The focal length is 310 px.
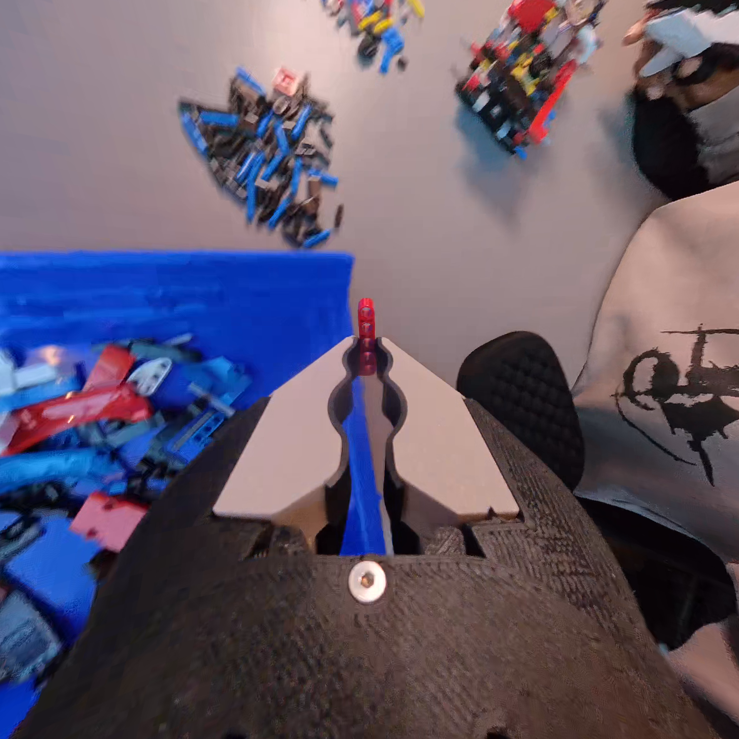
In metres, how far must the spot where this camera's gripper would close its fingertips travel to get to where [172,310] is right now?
0.107

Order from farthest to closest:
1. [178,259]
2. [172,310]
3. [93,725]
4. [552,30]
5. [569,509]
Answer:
[552,30]
[172,310]
[178,259]
[569,509]
[93,725]

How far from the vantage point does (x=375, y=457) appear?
26.1 cm

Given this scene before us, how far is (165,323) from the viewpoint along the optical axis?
0.596 ft

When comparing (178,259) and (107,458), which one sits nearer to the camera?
(178,259)

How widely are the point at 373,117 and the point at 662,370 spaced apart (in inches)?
13.57

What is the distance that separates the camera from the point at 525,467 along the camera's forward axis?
7.5 cm

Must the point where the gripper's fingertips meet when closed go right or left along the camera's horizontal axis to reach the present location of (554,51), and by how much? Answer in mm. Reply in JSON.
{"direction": "right", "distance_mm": 157}

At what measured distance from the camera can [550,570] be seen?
0.181ft

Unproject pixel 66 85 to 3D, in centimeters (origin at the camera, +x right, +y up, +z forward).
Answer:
(-18.5, 17.4, 18.9)

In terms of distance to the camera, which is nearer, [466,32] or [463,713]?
[463,713]

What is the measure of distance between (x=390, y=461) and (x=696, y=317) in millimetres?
375

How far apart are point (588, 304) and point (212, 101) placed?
0.412 meters

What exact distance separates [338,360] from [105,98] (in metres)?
0.244

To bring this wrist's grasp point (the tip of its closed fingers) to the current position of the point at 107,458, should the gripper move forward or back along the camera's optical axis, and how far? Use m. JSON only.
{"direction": "forward", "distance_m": 0.031}

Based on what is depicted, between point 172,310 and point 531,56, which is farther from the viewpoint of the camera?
point 531,56

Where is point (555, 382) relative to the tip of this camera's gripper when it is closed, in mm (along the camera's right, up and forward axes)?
(188, -28, 161)

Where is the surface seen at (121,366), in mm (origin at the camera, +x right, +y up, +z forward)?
(-151, 2, 188)

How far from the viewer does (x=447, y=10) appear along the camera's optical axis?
296 millimetres

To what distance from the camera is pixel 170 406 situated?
0.667 feet

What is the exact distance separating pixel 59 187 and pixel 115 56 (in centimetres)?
9.5

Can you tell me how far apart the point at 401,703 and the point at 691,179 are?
2.101 feet

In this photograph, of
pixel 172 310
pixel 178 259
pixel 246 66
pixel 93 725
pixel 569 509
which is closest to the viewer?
pixel 93 725

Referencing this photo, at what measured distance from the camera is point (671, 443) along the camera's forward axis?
27.2 cm

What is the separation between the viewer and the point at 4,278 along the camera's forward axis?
4.25 inches

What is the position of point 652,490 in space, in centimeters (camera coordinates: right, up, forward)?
(27.4, -11.8, 30.0)

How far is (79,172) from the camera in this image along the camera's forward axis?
0.191 meters
